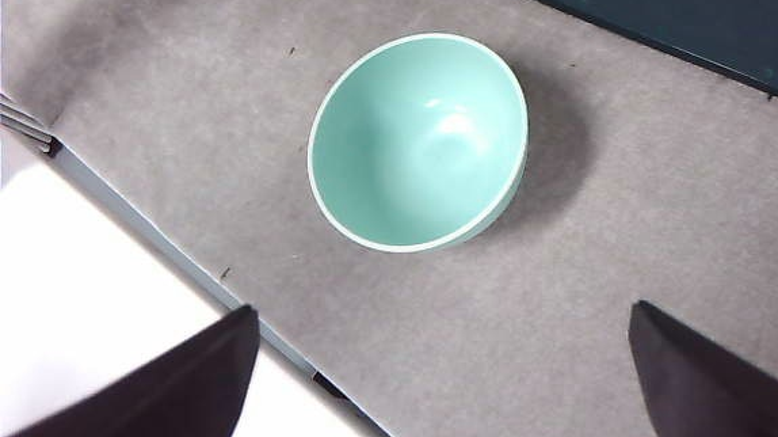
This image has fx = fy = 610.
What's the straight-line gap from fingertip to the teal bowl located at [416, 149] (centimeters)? The gap is 24.7 centimetres.
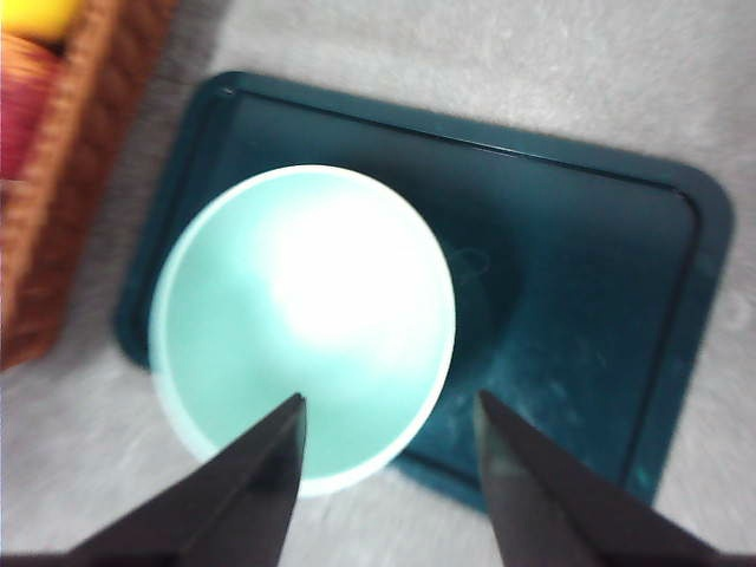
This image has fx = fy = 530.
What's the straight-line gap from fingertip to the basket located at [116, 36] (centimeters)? The gap is 24.0 centimetres.
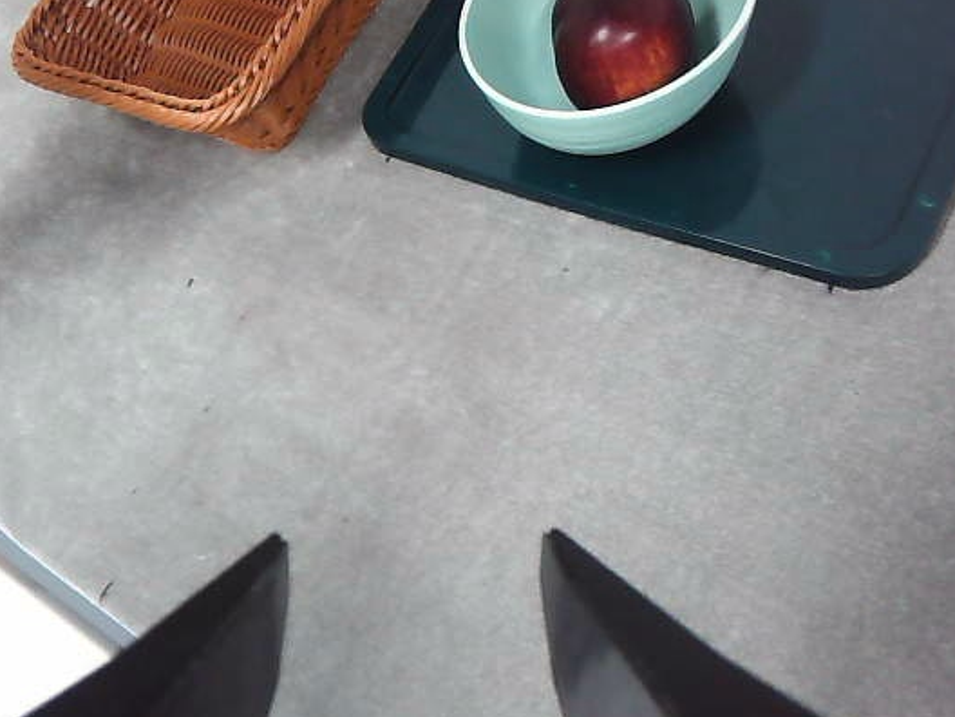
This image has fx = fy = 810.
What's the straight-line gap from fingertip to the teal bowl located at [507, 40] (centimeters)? The gap is 31.1 centimetres.
